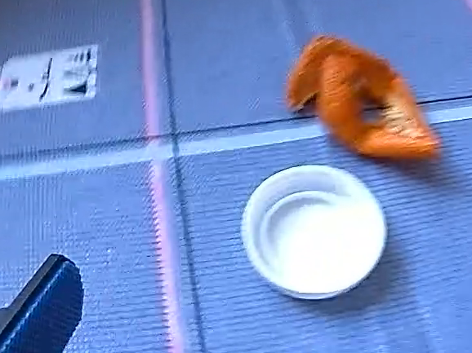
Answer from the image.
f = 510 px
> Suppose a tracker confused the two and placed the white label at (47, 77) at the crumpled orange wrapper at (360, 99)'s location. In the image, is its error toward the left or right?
Right
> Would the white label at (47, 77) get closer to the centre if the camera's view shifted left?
Yes
